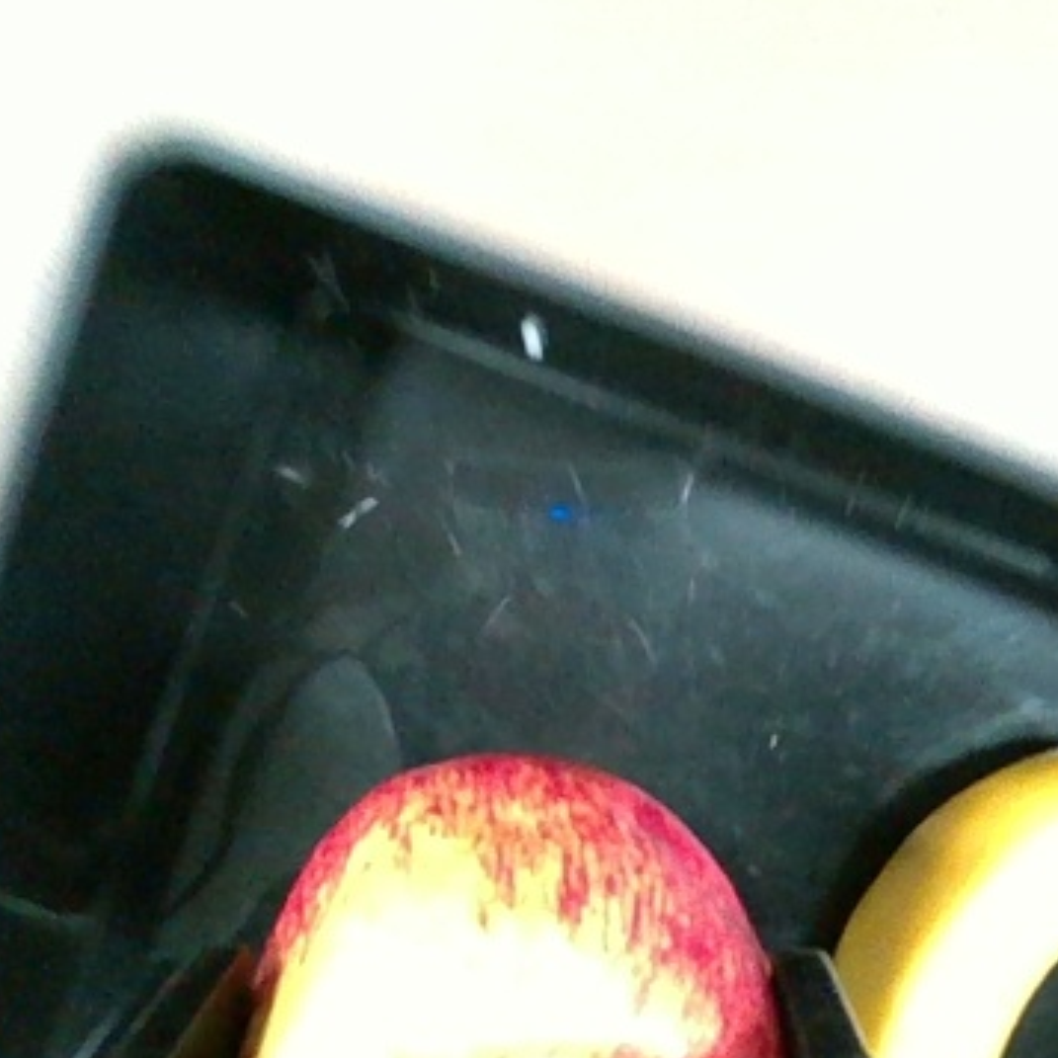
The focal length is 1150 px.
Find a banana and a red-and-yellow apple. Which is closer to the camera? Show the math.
Banana: at (1047, 857), depth ≈ 24.3 cm
Red-and-yellow apple: at (517, 1035), depth ≈ 11.3 cm
Compare the depths: 11.3 < 24.3
Closer to the camera: red-and-yellow apple
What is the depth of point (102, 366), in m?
0.192
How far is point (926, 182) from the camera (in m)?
0.263
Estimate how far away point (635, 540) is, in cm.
27.3
